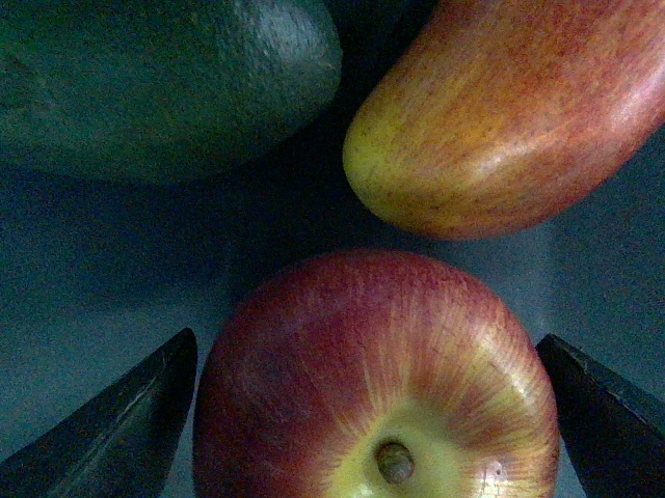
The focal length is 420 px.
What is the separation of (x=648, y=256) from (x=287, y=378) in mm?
144

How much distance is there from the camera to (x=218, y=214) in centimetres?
12.8

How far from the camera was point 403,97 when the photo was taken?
0.303 ft

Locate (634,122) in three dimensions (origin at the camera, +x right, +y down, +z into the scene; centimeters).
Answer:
(6.1, -2.7, 8.3)

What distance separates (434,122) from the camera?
0.287ft

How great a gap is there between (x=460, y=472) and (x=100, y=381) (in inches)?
4.30

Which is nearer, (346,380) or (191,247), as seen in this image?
(346,380)

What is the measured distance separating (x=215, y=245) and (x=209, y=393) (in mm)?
61

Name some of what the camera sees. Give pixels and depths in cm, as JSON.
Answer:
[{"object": "red apple", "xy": [364, 354], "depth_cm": 6.8}, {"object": "dark green avocado", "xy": [156, 83], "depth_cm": 7.9}, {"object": "orange-yellow-and-red fruit", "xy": [521, 114], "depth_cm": 8.2}]

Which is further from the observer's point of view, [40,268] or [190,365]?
[40,268]

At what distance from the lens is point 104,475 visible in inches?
2.59

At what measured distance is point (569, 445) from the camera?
0.089 m

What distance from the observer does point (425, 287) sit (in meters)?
0.073

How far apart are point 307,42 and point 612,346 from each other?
5.64 inches

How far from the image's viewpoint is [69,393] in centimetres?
12.6

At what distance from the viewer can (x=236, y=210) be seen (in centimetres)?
12.9

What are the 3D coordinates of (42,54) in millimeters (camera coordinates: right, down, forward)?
(-52, -36, 74)

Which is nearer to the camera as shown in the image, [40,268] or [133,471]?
[133,471]
